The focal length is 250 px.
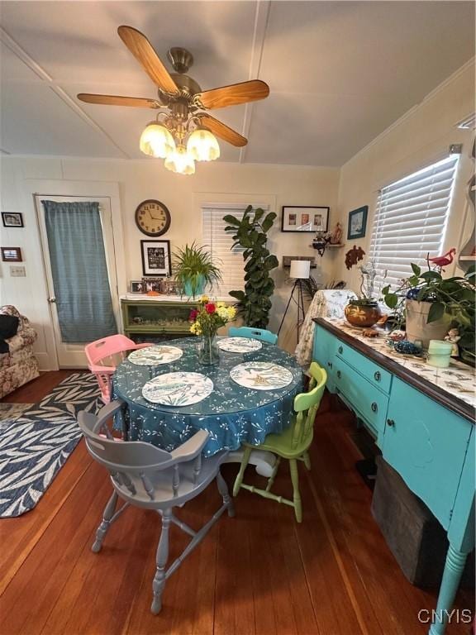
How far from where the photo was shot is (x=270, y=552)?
1.26 meters

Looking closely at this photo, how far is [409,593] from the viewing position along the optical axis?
1112 mm

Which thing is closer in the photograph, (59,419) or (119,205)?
(59,419)

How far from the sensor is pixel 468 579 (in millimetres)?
1124

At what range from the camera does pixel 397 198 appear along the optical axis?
1.98m

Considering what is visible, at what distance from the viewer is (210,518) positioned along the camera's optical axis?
1410 mm

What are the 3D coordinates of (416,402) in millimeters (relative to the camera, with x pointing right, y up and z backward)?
(761, -362, -1051)

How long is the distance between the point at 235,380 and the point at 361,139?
2.42 m

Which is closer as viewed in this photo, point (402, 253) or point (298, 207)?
point (402, 253)

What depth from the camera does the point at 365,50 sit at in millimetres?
1264

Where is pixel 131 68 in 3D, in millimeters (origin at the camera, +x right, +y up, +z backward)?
(-613, 1438, -1419)

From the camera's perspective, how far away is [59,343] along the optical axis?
3236 millimetres

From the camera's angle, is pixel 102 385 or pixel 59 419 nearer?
pixel 102 385

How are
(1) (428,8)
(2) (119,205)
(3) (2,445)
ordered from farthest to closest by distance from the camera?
(2) (119,205) → (3) (2,445) → (1) (428,8)

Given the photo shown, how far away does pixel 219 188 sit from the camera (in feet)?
9.68

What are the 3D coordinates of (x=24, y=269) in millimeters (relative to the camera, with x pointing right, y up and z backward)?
(-2601, 589, -2994)

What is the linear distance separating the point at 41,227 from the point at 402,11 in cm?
358

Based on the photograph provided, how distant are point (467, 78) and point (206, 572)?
2894mm

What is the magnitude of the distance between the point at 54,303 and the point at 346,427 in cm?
365

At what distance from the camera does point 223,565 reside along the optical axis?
1197 millimetres

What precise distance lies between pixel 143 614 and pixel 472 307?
1.95 metres

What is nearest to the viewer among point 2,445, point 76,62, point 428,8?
point 428,8

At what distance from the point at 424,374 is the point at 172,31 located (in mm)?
1971
